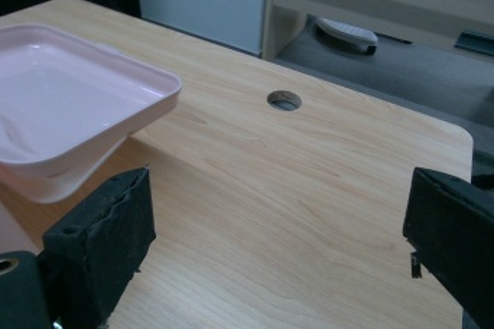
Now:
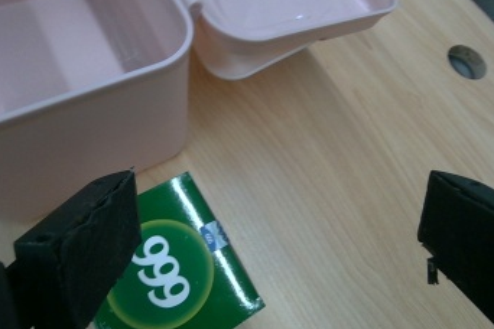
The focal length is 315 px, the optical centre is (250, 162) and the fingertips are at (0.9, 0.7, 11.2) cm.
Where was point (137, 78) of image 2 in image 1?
out of view
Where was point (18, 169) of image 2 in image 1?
out of view
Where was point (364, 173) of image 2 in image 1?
[243, 220]
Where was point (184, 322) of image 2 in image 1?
out of view
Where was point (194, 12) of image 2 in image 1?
out of view
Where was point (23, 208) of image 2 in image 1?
out of view
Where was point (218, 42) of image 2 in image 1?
[27, 174]
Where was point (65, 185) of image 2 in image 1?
out of view
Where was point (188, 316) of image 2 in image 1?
out of view
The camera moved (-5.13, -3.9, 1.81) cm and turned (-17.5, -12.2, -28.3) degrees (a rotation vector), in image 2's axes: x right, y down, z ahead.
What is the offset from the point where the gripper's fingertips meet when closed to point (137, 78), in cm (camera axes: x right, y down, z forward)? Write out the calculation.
In image 1: out of view, so can't triangulate
Depth ≈ 14.9 cm
Right of the camera = (x - centre x) × depth / focal length = (137 - 250) × 14.9 / 315 = -5.3 cm
Down from the camera = (y - centre y) × depth / focal length = (78 - 162) × 14.9 / 315 = -4.0 cm
From the fingertips = (right, down, depth) - fingertips = (-5.3, -4.0, 14.9) - (0.9, 0.7, 11.2) = (-6.2, -4.7, 3.7) cm
Is that point where the fingertips would close? no
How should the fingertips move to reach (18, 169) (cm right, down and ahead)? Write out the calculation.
In image 1: out of view, so can't triangulate
Depth ≈ 16.7 cm
Right of the camera ≈ -12.5 cm
Down from the camera ≈ 0.4 cm
From the fingertips = (right, down, depth) - fingertips = (-12.5, 0.4, 16.7) - (0.9, 0.7, 11.2) = (-13.4, -0.3, 5.5) cm
Is that point where the fingertips would close? no
